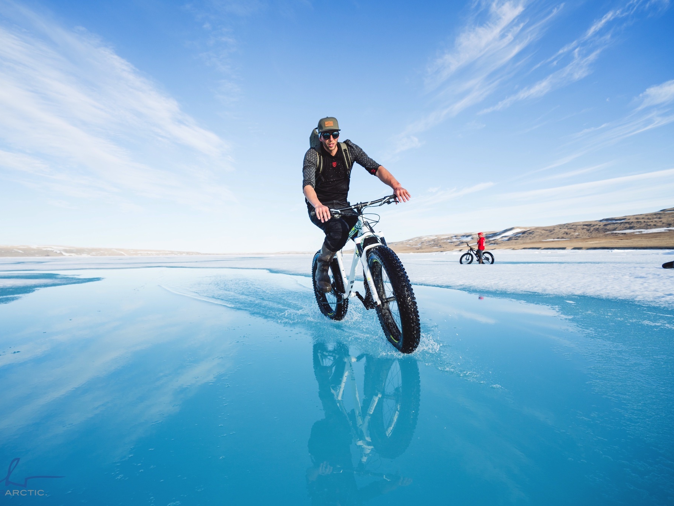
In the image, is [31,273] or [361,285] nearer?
[361,285]

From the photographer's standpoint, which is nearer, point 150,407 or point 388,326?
point 150,407

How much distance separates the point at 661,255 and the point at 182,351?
87.5 feet

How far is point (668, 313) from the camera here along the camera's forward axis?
4.61 meters

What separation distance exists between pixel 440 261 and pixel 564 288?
16.7 meters

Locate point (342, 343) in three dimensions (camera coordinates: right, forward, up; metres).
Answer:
(0.06, 3.61, -1.15)

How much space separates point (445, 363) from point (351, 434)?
4.86ft

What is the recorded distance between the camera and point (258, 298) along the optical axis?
6433 mm

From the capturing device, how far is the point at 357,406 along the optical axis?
2.17 metres

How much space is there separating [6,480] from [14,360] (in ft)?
7.71

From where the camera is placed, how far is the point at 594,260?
16.6 m

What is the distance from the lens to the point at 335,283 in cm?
475

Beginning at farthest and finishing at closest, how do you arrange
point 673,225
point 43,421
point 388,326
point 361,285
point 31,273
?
point 673,225 → point 31,273 → point 361,285 → point 388,326 → point 43,421

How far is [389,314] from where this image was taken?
142 inches

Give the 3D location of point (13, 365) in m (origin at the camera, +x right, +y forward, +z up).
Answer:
(-3.45, 2.82, -1.20)

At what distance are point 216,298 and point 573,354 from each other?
20.9 ft

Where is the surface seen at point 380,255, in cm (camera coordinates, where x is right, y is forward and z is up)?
(49, 327, -3)

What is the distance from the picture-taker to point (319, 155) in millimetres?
3925

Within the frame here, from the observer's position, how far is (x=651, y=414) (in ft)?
6.57

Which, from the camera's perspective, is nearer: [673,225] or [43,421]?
[43,421]

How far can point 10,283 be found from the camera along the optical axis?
9658mm

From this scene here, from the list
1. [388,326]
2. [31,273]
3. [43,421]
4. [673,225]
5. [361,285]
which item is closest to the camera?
[43,421]

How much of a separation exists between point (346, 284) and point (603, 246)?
44.2m
